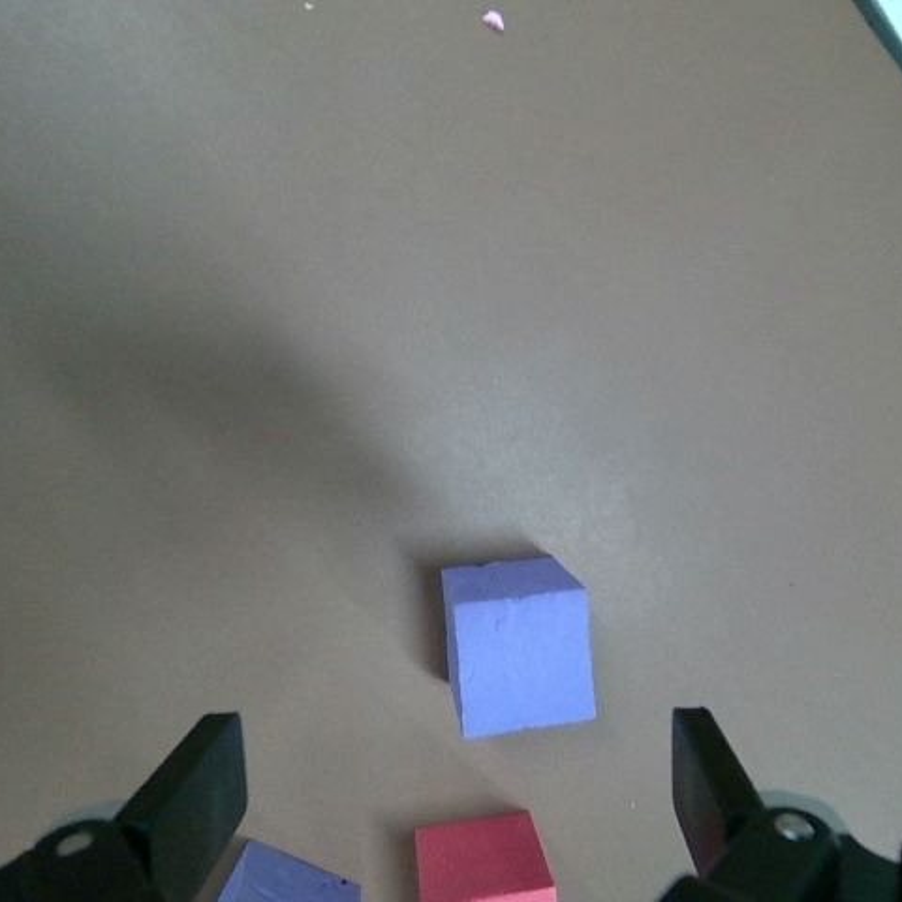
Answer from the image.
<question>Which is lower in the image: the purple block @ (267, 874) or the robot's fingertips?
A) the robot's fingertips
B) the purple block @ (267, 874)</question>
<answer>B)</answer>
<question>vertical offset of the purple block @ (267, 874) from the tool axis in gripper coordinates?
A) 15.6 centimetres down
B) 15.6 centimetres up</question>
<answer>A)</answer>
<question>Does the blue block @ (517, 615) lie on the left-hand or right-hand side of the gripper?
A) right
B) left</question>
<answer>A)</answer>
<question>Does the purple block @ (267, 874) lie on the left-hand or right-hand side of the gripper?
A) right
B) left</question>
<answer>B)</answer>
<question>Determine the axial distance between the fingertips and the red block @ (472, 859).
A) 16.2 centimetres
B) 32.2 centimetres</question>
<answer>A)</answer>
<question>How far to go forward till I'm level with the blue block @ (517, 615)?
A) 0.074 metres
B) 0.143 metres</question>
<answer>B)</answer>
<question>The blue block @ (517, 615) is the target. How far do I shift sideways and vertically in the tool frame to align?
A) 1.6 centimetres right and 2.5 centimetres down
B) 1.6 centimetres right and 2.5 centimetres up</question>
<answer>A)</answer>
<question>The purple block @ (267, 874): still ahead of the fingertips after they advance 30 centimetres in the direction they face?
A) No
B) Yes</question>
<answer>A)</answer>
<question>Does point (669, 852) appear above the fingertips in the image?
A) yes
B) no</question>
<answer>B)</answer>
